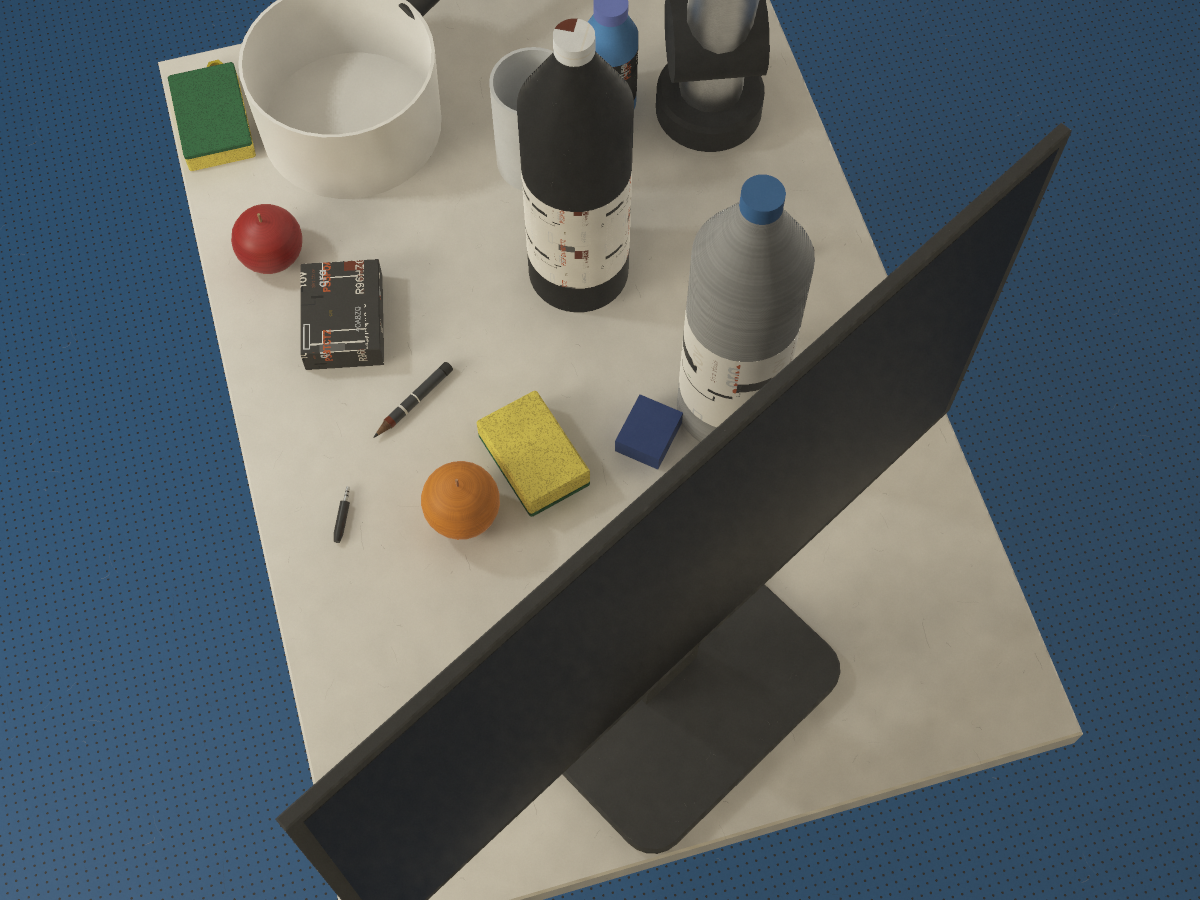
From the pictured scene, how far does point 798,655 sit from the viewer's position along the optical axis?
49.33 inches

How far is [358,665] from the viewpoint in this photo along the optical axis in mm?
1259

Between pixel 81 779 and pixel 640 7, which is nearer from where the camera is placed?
pixel 640 7

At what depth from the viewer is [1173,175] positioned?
2.30 m

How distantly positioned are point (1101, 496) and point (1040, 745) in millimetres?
925

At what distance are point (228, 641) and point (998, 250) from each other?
127.8cm

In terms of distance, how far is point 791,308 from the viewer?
1147 mm

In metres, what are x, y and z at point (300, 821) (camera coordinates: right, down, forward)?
(-0.143, 0.177, 0.766)

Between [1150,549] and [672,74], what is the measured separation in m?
1.03

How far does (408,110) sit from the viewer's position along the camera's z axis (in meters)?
1.38

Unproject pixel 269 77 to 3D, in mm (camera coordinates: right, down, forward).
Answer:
(-302, -340, 1470)

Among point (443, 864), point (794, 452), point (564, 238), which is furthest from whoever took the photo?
point (564, 238)

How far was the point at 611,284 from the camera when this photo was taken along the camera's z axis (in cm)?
137.4

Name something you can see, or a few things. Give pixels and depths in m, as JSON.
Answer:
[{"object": "bottle", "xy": [576, 172], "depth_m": 1.209}, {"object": "box", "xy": [341, 314], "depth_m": 1.362}]

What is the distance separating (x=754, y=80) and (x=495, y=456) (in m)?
0.43

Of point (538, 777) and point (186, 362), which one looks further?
point (186, 362)

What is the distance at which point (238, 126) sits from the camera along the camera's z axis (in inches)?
57.09

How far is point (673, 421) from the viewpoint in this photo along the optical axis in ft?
4.36
